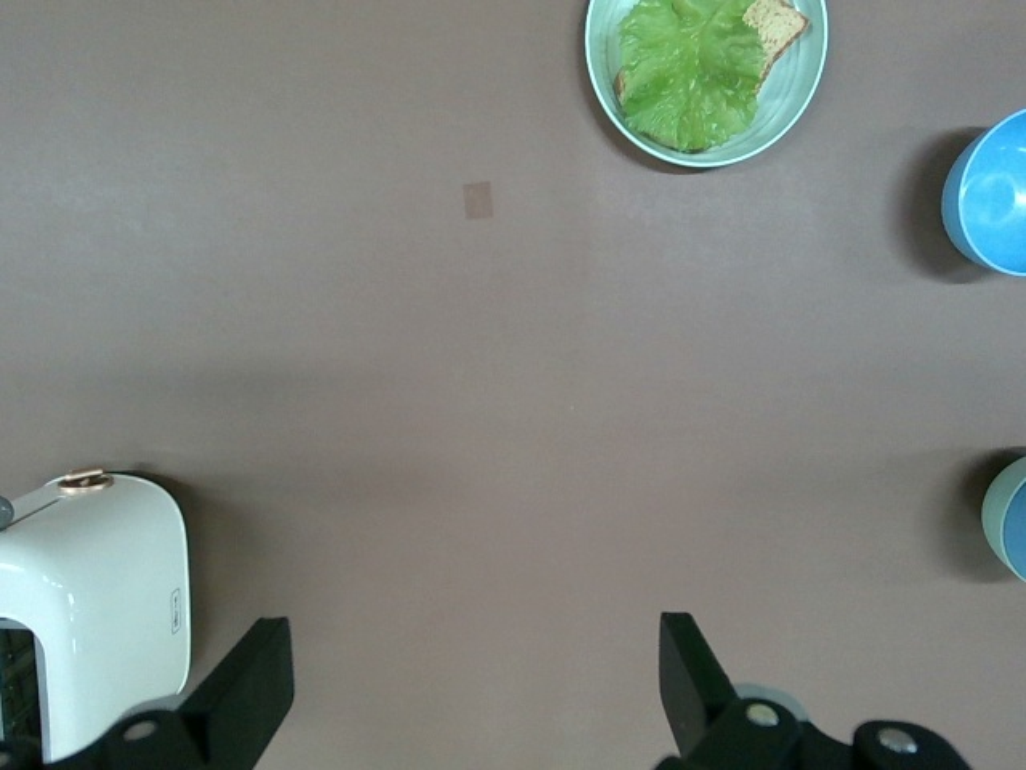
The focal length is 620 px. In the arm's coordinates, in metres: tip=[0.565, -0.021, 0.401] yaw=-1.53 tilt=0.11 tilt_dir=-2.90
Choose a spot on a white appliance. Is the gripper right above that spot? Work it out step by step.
White appliance: at (93, 552)
Going straight down, the gripper lands at: (496, 374)
Gap right in the picture ≈ -0.304 m
Gap up in the picture ≈ -0.107 m
Picture right, in the arm's axes = (cos(yaw), sin(yaw)) = (cos(-1.53), sin(-1.53)) = (0.041, -0.999)
Picture up, in the arm's axes = (-sin(yaw), cos(yaw)) = (0.999, 0.041)
Move = gap right · picture right + gap up · picture up = -0.304 · (0.041, -0.999) + (-0.107) · (0.999, 0.041) = (-0.119, 0.299) m
Target = tip + move = (0.565, -0.021) + (-0.119, 0.299) = (0.446, 0.278) m
Distance to move = √((-0.119)² + 0.299²) = 0.322 m
Lined up (within 0.02 m)? 0.322 ≥ 0.02, so no
